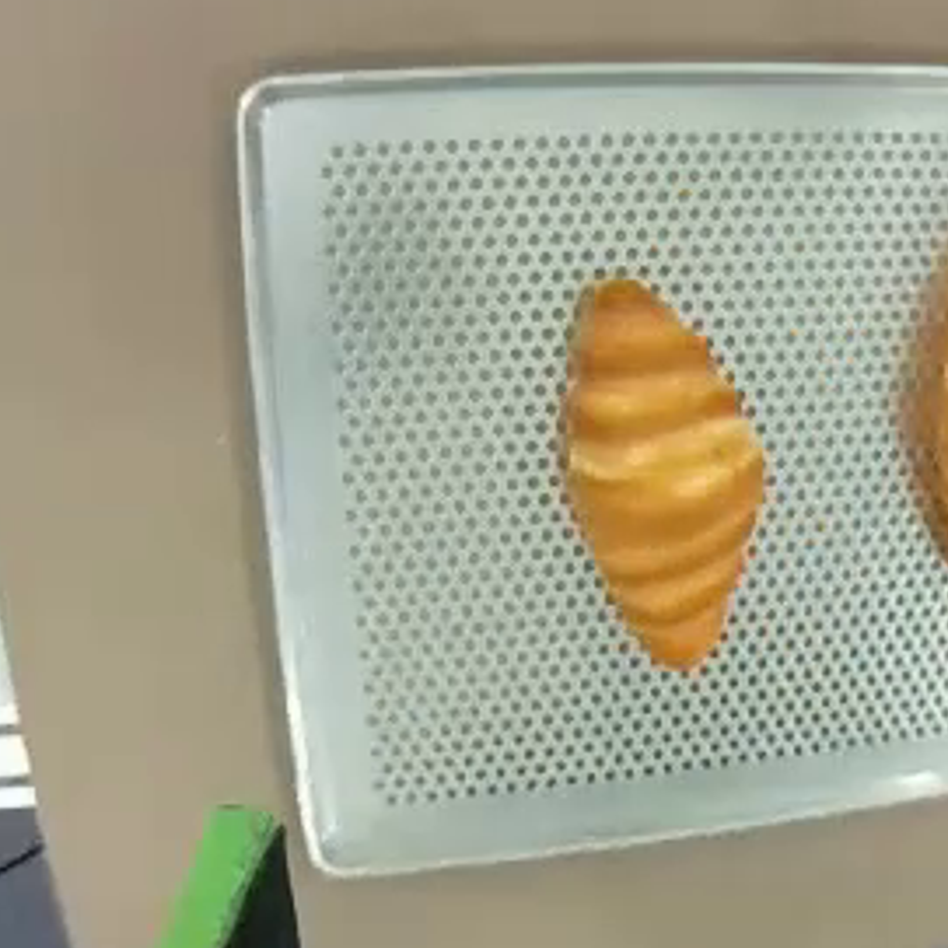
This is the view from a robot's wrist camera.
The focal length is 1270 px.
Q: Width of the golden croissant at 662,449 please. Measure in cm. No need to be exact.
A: 7 centimeters
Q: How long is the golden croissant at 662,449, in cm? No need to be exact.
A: 13 centimeters
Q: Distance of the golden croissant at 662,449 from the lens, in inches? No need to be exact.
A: 17 inches
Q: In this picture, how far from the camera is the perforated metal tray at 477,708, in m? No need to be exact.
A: 0.49 meters
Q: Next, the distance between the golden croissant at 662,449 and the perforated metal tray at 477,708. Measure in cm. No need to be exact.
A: 14 centimeters
